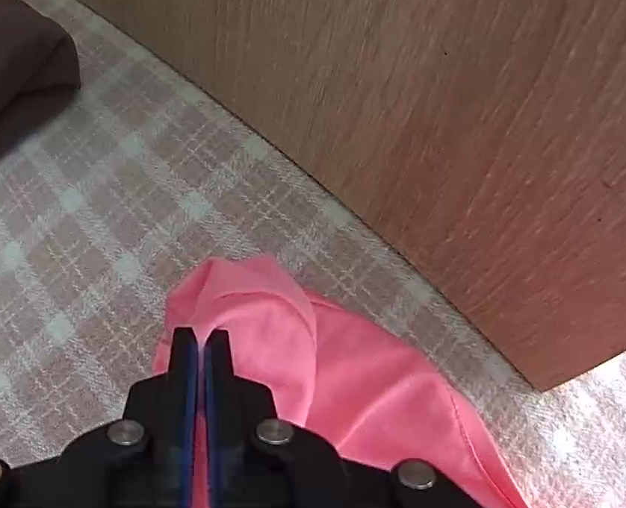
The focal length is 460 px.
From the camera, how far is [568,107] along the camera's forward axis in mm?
100

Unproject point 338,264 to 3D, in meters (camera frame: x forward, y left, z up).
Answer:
(0.178, -0.010, -0.004)

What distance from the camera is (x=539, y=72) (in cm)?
9.9

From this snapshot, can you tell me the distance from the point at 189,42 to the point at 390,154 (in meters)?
0.11

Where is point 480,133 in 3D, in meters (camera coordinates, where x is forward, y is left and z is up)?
(0.124, -0.050, 0.033)

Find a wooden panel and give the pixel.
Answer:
(424, 23)

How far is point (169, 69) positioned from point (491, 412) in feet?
0.70

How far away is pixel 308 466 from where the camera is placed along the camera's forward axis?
0.07m

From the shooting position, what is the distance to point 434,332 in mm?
171

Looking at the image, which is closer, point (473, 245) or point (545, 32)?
point (545, 32)

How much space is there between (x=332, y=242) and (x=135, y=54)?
0.468 ft

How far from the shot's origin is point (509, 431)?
0.16 meters

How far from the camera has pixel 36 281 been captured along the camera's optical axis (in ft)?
0.55

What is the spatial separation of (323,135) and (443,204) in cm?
5.2

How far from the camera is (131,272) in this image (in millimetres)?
171

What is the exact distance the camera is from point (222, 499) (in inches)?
2.72

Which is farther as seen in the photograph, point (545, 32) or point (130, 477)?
point (545, 32)

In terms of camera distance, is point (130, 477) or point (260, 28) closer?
point (130, 477)
